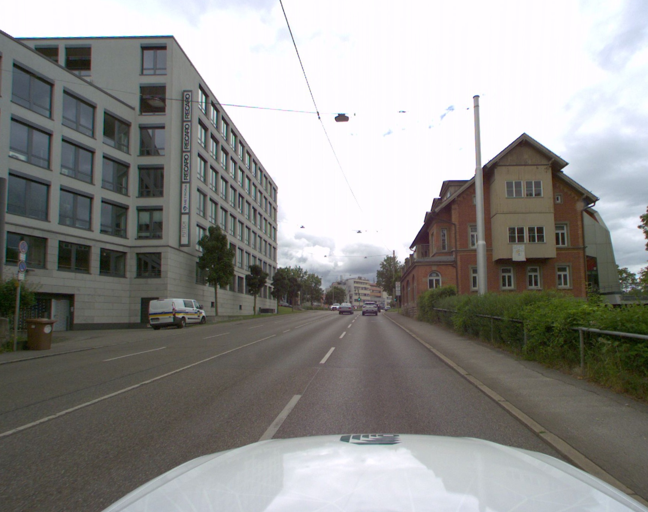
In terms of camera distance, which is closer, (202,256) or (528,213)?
(528,213)

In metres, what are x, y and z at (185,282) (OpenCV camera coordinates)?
(-11.84, 2.45, 33.18)

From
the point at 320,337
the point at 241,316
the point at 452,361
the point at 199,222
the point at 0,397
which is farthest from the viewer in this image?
the point at 241,316

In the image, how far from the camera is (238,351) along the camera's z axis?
11083mm

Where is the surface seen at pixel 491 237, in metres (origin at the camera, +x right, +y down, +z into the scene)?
(13.38, -1.45, 27.79)

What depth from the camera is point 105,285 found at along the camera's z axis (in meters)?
29.1

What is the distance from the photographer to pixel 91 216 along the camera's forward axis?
2903 cm

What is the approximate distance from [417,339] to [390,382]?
746 centimetres

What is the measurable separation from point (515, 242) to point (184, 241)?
26.8 meters

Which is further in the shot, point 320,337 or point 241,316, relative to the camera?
point 241,316

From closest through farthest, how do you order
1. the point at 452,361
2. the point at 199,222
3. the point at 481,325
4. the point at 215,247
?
the point at 452,361
the point at 481,325
the point at 215,247
the point at 199,222

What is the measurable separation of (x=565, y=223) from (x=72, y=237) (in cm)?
3635

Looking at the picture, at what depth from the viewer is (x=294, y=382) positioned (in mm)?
6647

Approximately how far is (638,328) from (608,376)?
0.87 m

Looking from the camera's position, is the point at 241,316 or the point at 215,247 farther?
the point at 241,316

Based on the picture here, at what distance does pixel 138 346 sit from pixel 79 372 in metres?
6.12

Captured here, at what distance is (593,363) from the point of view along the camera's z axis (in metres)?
5.52

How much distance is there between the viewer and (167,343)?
15066 millimetres

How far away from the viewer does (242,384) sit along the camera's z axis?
6.61 metres

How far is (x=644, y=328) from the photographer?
478 cm

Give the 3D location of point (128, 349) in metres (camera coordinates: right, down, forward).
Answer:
(-6.86, 3.35, 13.53)

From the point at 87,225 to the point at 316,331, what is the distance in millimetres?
20515

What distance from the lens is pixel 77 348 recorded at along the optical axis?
1412 centimetres
